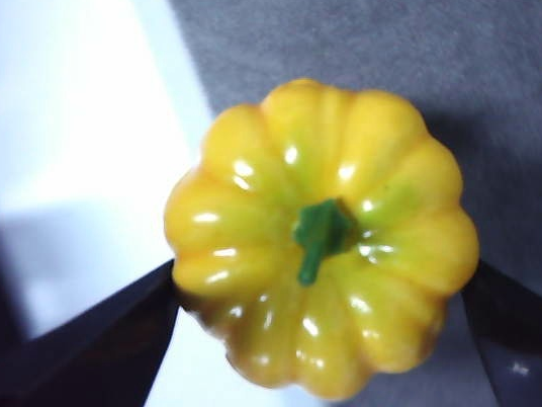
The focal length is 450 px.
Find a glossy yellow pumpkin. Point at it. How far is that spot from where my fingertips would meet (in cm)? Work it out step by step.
Where the fingertips would meet: at (324, 272), depth ≈ 12.3 cm
Glossy yellow pumpkin: at (321, 237), depth ≈ 8.9 cm
Ahead = object depth - fingertip depth = 8.9 - 12.3 = -3.4 cm
Right of the fingertips ≈ -0.1 cm
Down from the fingertips ≈ -1.5 cm
Straight-line distance = √(ahead² + right² + down²) = √((-3.4)² + (-0.1)² + (-1.5)²) = 3.7 cm
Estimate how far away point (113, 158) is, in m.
0.207
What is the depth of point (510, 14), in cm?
17.2
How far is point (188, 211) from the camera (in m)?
0.097
